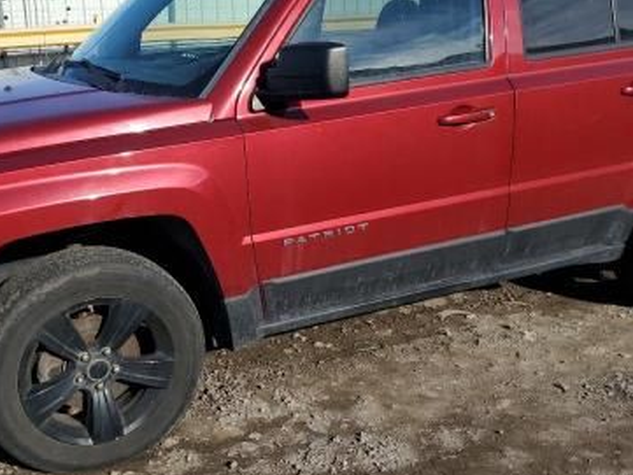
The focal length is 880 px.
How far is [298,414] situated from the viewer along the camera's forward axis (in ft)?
12.3

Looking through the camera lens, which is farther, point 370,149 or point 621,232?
point 621,232

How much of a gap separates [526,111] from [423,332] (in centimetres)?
128

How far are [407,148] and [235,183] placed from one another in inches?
31.0

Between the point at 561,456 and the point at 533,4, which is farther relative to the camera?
the point at 533,4

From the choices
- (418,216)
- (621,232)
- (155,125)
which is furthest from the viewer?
(621,232)

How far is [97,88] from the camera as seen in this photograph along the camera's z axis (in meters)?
3.64

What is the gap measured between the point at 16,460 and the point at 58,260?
78cm

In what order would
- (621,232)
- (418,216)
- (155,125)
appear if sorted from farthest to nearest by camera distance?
(621,232), (418,216), (155,125)

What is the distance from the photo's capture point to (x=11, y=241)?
3002 millimetres

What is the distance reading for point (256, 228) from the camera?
3.46 meters

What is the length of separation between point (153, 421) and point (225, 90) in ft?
4.29

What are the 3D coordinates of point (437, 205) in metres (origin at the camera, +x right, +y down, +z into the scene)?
(0.52, -0.14, 3.87)

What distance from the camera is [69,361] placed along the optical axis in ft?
10.7

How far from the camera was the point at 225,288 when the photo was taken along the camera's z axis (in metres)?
3.46

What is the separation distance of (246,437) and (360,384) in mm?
667

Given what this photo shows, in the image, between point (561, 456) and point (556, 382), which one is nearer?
point (561, 456)

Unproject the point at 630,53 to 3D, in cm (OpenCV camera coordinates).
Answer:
(151, -89, 432)

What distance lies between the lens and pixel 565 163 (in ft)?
13.7

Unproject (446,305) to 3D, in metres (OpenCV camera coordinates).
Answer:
(0.72, 0.38, 4.95)

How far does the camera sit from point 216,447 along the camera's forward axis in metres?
3.51

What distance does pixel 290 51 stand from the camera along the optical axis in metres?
3.23

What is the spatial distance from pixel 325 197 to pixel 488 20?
1.13m
